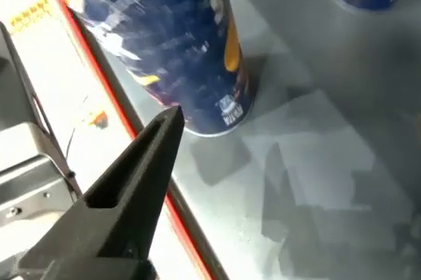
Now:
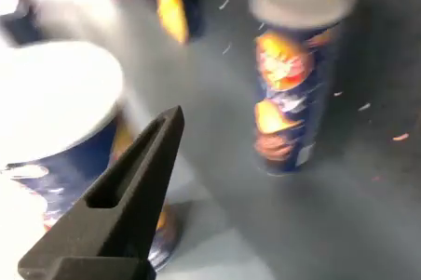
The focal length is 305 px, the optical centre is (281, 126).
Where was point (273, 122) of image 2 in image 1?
out of view
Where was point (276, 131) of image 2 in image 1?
out of view
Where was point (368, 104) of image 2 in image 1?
out of view
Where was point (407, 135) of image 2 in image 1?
out of view
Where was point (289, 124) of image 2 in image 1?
out of view
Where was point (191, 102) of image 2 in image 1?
out of view
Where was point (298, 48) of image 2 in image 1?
out of view
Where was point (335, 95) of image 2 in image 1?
out of view
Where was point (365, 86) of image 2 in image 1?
out of view
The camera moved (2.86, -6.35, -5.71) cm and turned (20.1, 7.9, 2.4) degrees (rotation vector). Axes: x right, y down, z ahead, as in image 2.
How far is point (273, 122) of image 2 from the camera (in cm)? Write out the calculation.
In image 1: out of view, so can't triangulate
Depth by eye: about 30.1 cm
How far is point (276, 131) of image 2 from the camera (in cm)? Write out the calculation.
In image 1: out of view, so can't triangulate
Depth by eye: about 30.8 cm
